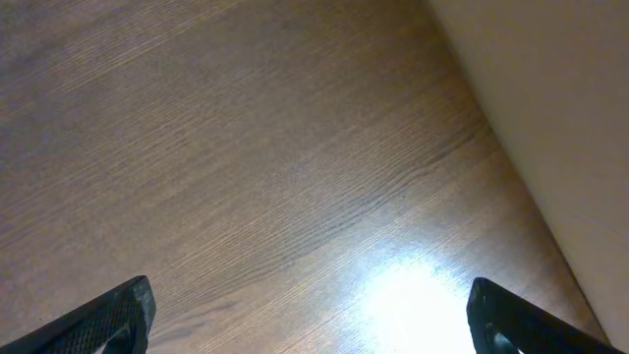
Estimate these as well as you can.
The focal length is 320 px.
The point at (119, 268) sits 32 cm from the camera.
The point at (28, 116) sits 31 cm from the camera.
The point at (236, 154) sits 34 cm from the camera.
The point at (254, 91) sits 35 cm from the camera.
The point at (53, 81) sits 32 cm from the camera.
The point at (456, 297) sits 38 cm from the camera.
